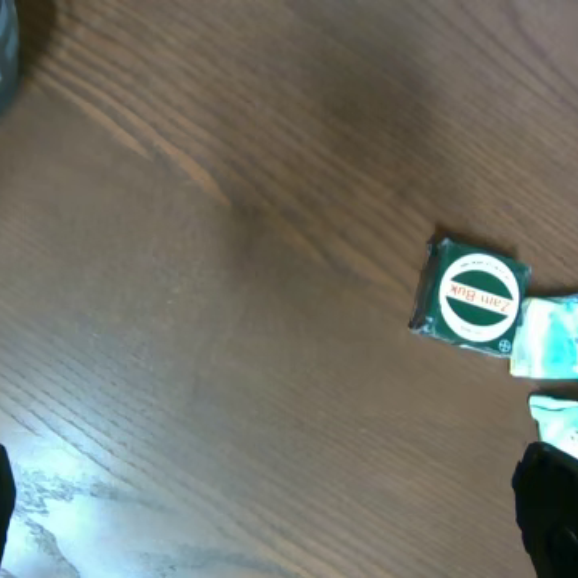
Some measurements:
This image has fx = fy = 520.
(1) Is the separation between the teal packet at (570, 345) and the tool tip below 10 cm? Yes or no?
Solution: no
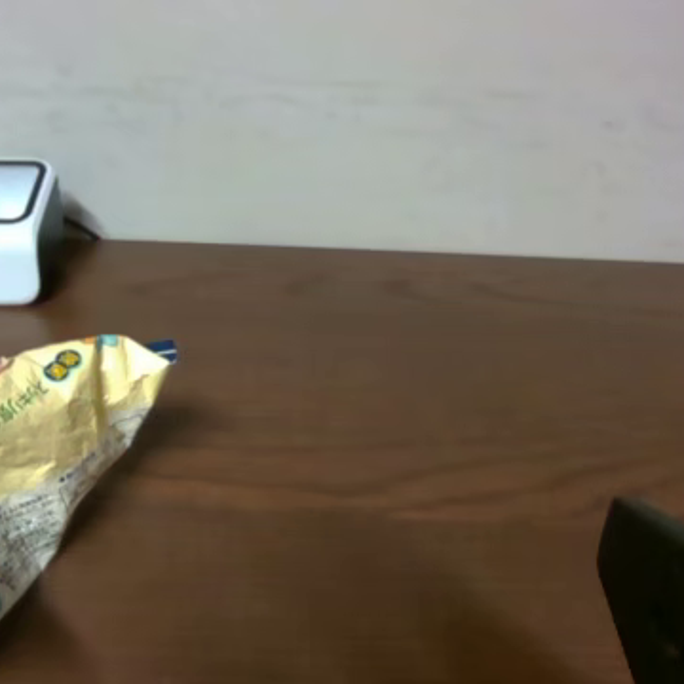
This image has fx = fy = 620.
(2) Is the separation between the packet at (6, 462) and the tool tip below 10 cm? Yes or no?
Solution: no
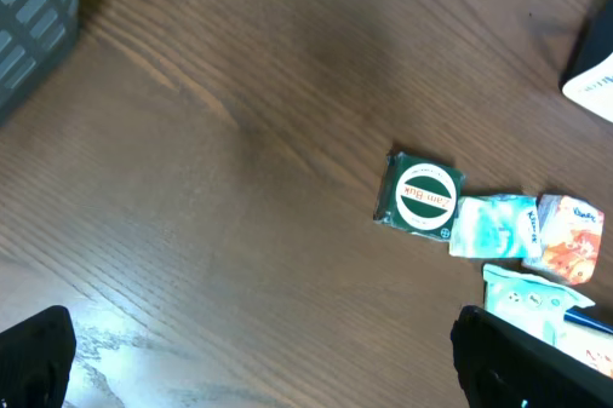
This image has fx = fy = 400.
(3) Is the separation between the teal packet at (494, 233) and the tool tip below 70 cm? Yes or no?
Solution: yes
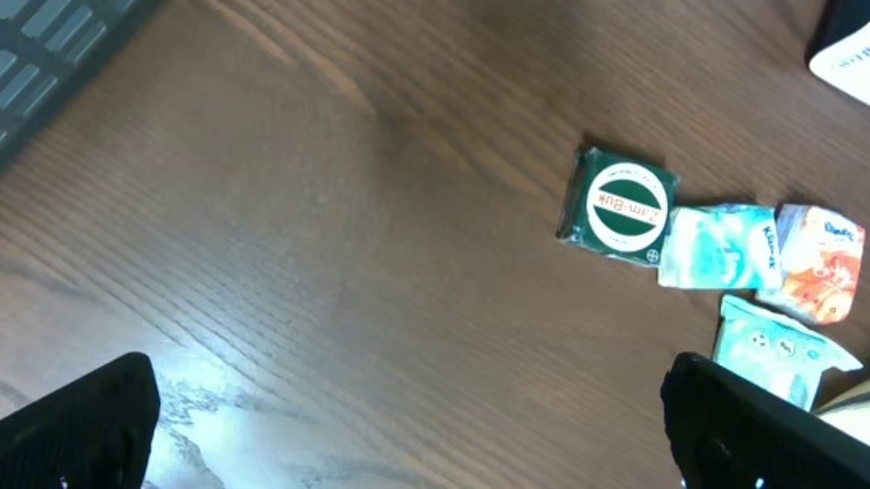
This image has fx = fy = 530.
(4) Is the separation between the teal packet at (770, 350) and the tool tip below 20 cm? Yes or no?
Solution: no
